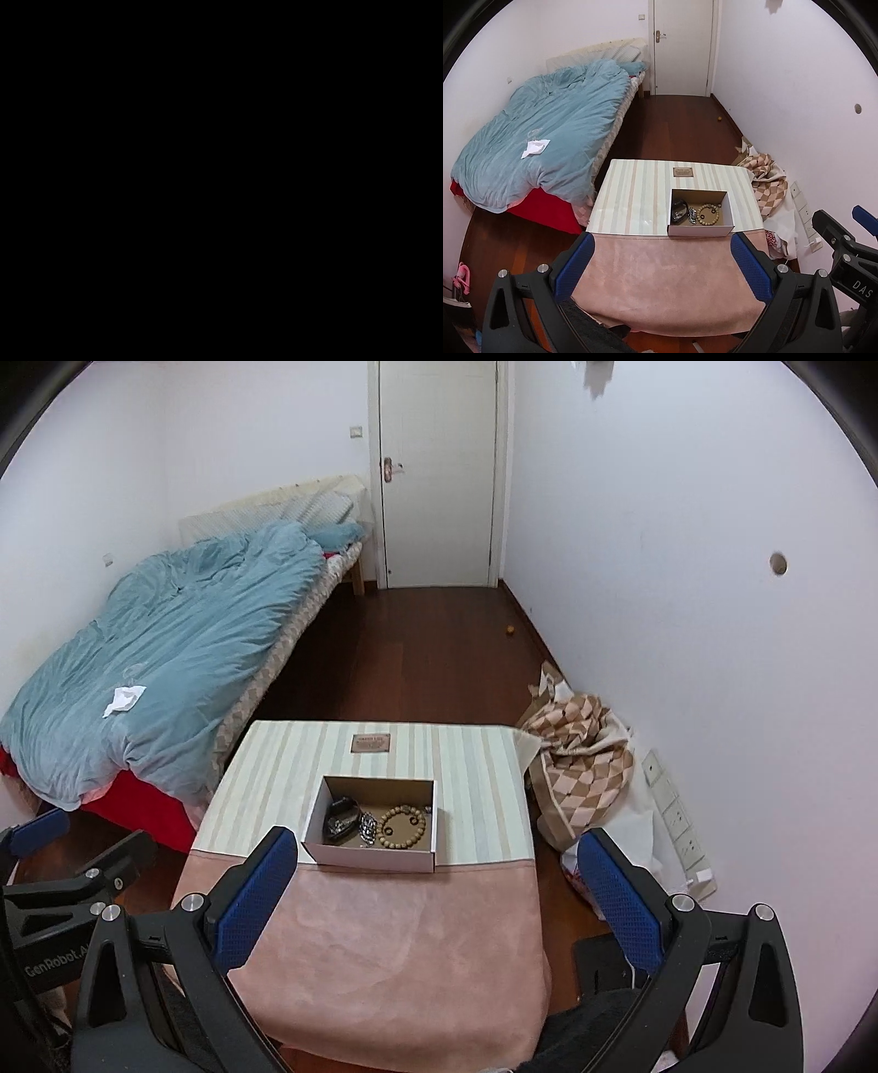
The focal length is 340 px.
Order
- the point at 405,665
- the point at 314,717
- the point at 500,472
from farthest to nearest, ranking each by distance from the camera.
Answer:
the point at 500,472, the point at 405,665, the point at 314,717

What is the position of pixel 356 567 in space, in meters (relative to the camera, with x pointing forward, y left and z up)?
(2.185, 0.577, 1.201)

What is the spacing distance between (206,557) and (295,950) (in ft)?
6.87

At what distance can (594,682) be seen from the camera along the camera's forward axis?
116.6 centimetres

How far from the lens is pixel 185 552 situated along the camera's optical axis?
58.66 inches

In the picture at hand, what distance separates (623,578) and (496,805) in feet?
2.79

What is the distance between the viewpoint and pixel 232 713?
2.363 feet

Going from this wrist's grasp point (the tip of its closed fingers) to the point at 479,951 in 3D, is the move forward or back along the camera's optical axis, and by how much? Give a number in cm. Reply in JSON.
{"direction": "forward", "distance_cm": 24.6}

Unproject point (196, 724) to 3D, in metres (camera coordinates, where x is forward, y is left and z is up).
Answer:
(0.560, 0.484, 0.019)

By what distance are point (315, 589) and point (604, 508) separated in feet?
3.89

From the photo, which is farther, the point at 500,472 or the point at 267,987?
the point at 500,472

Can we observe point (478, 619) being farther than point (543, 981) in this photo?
Yes

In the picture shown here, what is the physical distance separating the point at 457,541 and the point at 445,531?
0.12 metres

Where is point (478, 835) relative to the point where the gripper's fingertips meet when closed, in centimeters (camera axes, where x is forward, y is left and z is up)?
(37.9, -6.3, -12.1)

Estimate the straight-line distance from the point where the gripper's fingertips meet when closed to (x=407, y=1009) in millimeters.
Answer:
360

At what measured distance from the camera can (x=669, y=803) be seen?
729mm

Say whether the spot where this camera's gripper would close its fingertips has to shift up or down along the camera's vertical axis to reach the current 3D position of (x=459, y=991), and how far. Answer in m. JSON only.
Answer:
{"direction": "down", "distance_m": 0.288}

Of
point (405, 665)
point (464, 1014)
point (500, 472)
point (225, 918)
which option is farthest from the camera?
point (500, 472)

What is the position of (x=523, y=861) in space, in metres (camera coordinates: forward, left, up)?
(0.473, -0.131, -0.193)

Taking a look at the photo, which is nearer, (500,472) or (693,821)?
(693,821)

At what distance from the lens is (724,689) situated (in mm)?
527

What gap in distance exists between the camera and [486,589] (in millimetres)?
2463

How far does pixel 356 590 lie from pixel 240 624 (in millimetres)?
1713

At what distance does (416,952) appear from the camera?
0.38 metres

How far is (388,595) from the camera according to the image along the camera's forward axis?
234.6 centimetres

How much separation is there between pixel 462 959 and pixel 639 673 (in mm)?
889

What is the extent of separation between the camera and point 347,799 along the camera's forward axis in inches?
20.18
